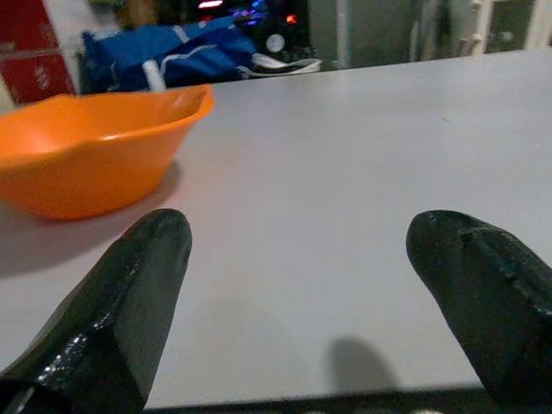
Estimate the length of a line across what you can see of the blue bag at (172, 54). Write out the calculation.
Actual size ≈ 38.4 cm
Edges: (86, 64), (254, 46)
Size in pixels = √((254 - 86)² + (64 - 46)²) = 169 px
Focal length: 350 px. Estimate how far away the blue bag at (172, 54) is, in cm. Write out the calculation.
Distance from the camera = focal length · actual size / size in pixels = 350 · 38.4 / 169 = 79.5 cm
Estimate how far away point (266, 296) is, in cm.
14.7
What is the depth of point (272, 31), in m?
0.99
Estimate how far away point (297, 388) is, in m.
0.11
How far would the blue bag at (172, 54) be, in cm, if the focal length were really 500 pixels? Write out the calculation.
Distance from the camera = focal length · actual size / size in pixels = 500 · 38.4 / 169 = 113.6 cm
